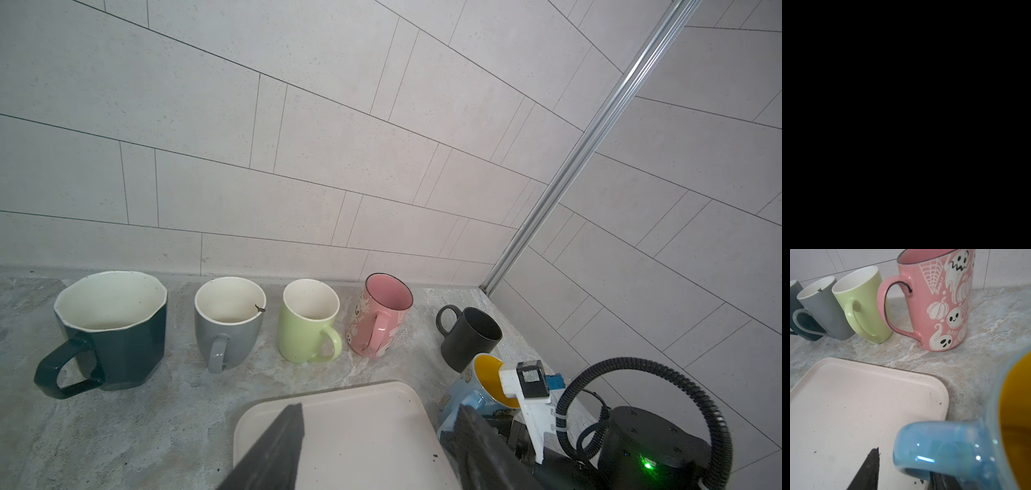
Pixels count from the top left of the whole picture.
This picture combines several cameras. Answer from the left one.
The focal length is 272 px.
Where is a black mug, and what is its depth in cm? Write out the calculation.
Location: (470, 339)
Edge pixels: (440, 346), (488, 315)
Apparent size = sqrt((488 - 440)^2 + (346 - 315)^2) = 57 px
Physical size ≈ 11.7 cm
Distance from the camera = focal length * physical size / apparent size = 272 * 11.7 / 57 = 55.8 cm
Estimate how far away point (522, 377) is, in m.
0.307
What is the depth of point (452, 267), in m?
0.803
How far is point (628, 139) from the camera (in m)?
0.629
